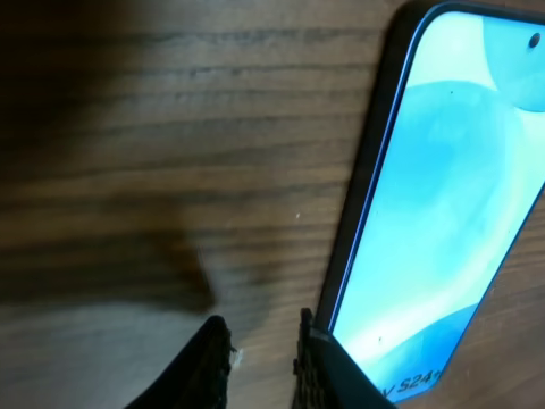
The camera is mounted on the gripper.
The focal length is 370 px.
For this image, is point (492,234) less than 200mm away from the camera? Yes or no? Yes
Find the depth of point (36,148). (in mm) 64mm
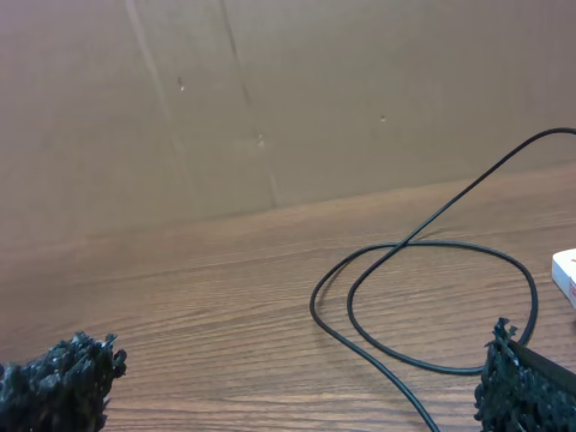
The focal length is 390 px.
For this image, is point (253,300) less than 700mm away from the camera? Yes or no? Yes
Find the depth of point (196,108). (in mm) 615mm
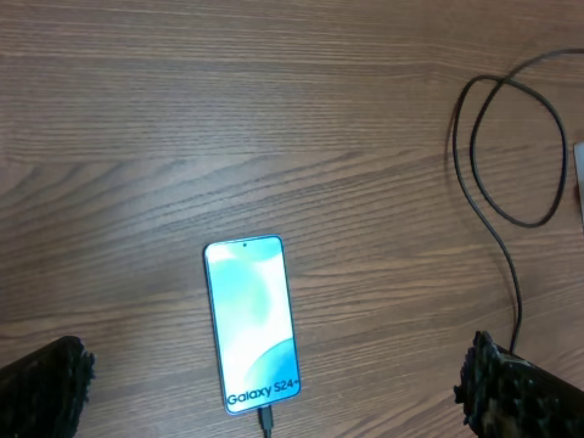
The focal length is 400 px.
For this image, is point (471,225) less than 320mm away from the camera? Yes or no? No
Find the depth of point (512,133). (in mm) 517mm
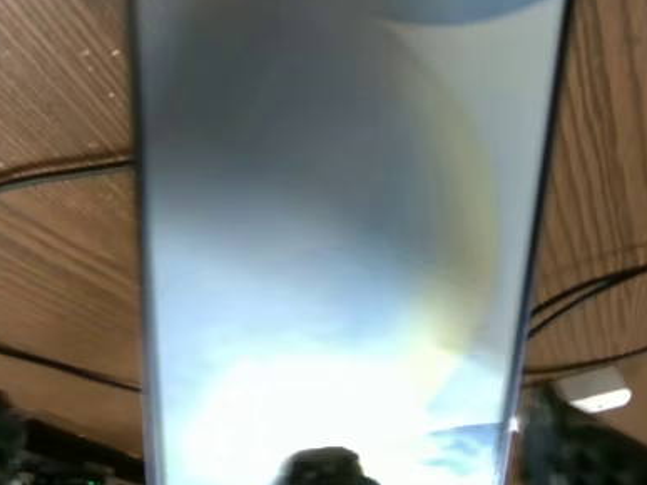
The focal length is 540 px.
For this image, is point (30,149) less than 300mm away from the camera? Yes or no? Yes
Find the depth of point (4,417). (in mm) 88mm
